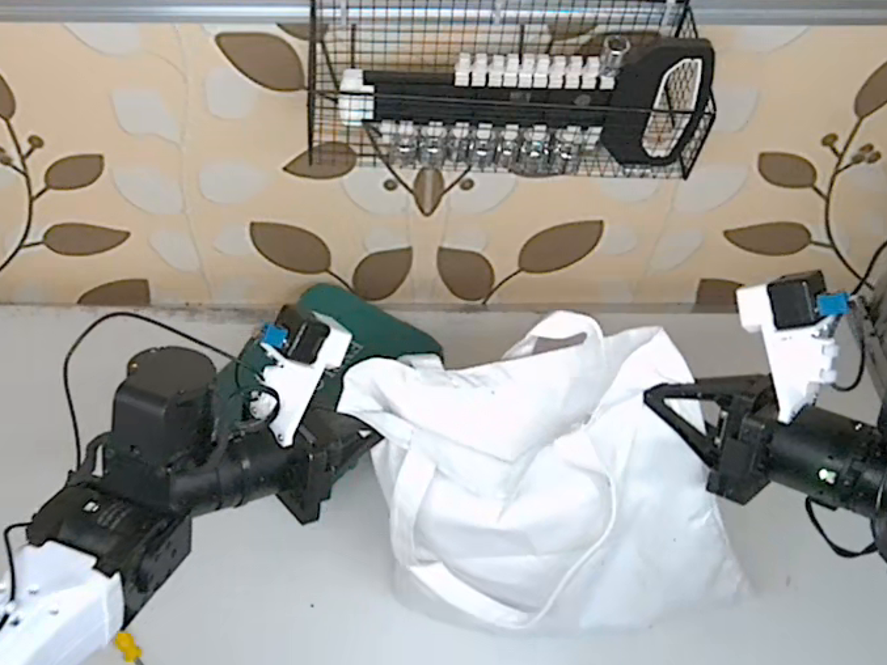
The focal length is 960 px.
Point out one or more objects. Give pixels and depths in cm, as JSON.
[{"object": "black socket bit set", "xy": [650, 102], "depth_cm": 85.2}]
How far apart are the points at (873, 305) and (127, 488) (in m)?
1.046
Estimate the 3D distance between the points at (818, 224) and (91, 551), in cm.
98.2
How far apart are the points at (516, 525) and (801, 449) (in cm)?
22.4
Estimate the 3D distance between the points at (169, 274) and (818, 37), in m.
0.776
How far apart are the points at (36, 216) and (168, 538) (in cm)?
69.6
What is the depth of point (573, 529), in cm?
75.7
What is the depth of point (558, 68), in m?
0.827
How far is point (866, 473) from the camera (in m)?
0.592
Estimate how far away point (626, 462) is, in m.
0.728
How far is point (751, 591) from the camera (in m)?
0.879
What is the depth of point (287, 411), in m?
0.673
